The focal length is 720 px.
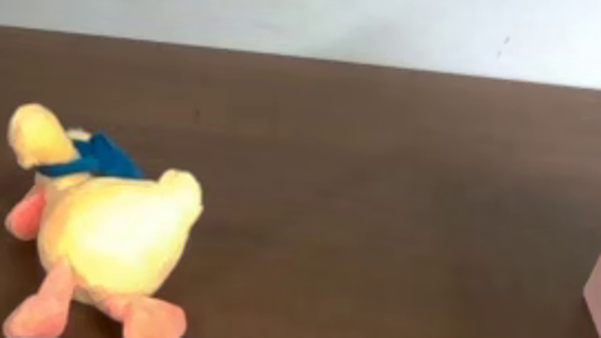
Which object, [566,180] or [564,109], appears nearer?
[566,180]

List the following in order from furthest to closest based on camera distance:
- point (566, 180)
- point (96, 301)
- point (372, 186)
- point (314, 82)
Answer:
point (314, 82)
point (566, 180)
point (372, 186)
point (96, 301)

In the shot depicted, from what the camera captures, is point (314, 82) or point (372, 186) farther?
point (314, 82)

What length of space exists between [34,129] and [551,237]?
298 mm

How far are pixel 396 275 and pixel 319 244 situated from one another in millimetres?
44

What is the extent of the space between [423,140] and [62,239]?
0.29 metres

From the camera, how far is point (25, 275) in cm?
35.0

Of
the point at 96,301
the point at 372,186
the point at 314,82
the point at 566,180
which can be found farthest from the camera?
the point at 314,82

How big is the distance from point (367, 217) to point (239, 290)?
104 millimetres

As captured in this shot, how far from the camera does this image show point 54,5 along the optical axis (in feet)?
1.97

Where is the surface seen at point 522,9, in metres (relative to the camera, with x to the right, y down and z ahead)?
(0.168, -0.124, 0.600)

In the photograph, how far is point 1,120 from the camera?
474 millimetres

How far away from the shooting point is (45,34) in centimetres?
60.1

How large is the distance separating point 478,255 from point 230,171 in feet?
0.50

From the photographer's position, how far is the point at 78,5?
23.66 inches

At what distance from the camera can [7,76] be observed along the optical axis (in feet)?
1.74

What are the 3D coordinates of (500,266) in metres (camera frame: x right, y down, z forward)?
(0.105, 0.053, 0.416)

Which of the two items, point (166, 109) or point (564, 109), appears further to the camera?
point (564, 109)

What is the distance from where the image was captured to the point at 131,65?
570 mm

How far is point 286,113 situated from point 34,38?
239 millimetres

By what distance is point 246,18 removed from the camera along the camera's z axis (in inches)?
23.88

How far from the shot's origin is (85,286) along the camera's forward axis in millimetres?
310

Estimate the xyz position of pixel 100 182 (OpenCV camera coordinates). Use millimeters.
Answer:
(-94, 6, 328)
